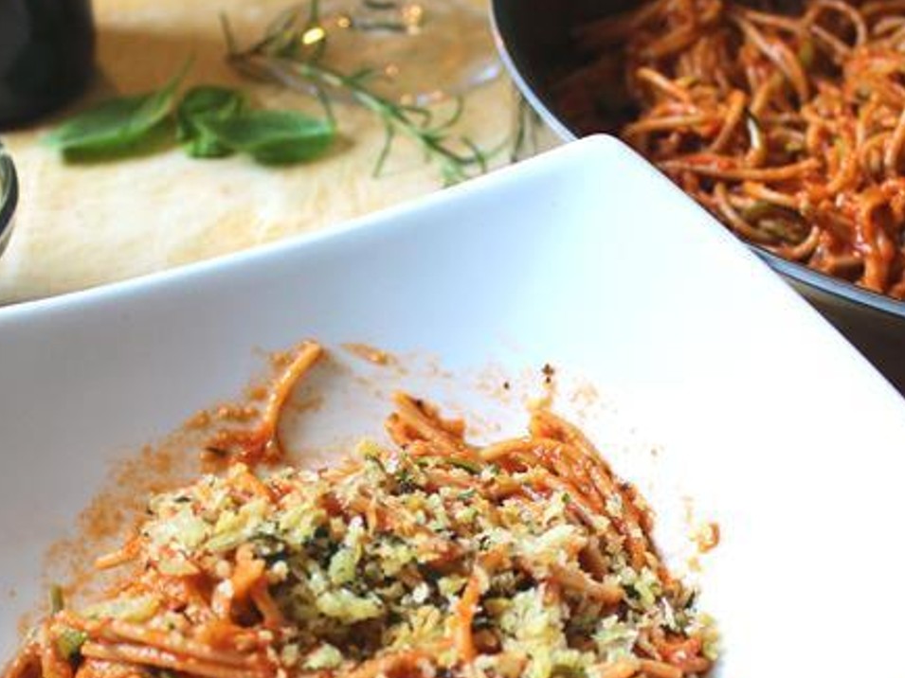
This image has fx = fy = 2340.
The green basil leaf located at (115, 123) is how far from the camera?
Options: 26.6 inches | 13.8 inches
26.6 inches
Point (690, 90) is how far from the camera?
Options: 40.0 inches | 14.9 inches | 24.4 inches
24.4 inches
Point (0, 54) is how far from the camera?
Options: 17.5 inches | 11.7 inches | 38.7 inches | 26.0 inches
26.0 inches
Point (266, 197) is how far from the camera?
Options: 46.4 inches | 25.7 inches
25.7 inches
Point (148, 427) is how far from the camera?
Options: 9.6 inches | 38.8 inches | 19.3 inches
19.3 inches
